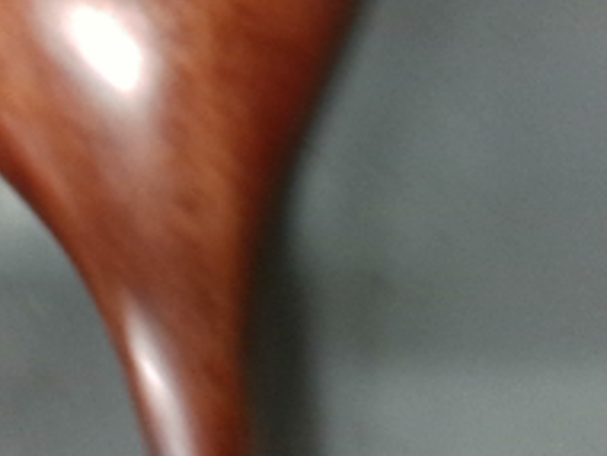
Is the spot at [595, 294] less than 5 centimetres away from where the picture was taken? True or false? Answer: False.
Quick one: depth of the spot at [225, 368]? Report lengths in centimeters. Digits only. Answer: 8.0
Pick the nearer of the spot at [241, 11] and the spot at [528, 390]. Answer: spot at [241, 11]
